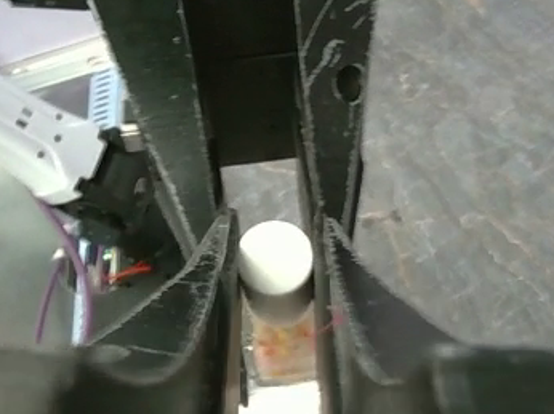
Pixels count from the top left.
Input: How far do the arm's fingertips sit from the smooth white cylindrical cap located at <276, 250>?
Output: ~0.025 metres
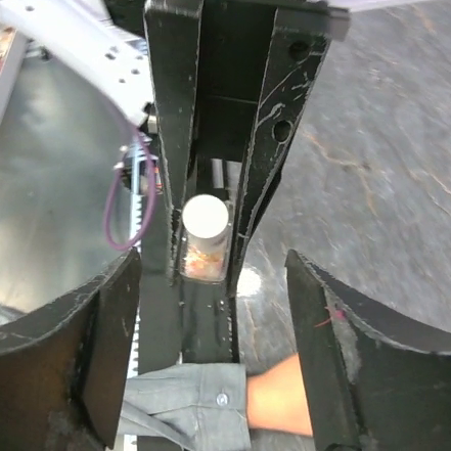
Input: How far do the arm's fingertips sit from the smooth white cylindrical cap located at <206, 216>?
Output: ~0.019 metres
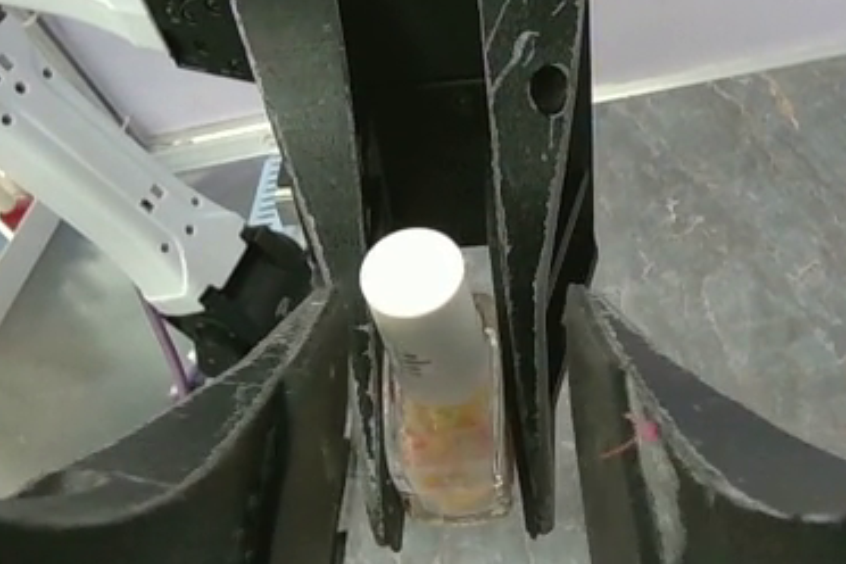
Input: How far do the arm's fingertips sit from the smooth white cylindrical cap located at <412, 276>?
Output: ~0.021 metres
